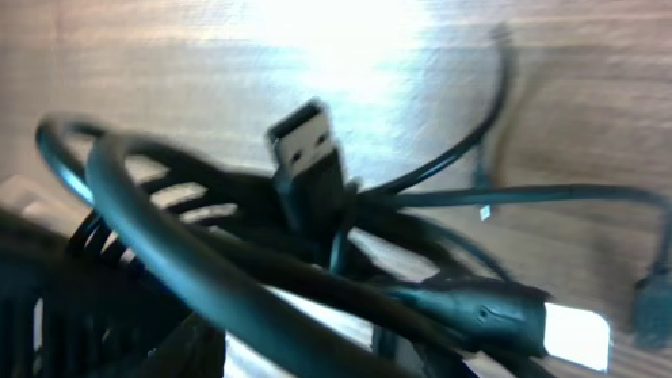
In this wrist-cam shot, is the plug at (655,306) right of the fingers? Yes.
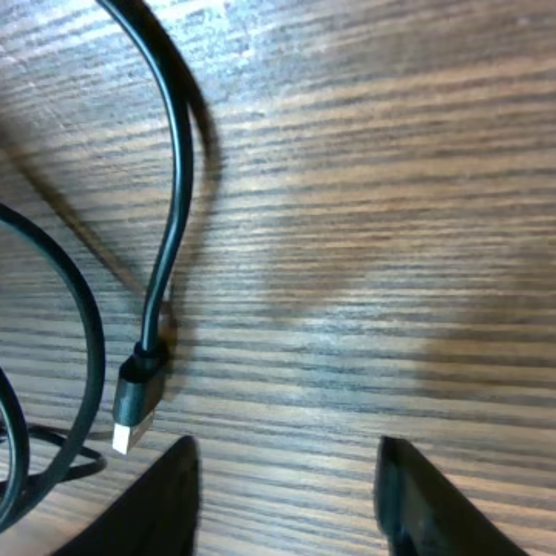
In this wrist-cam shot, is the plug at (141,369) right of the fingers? No.
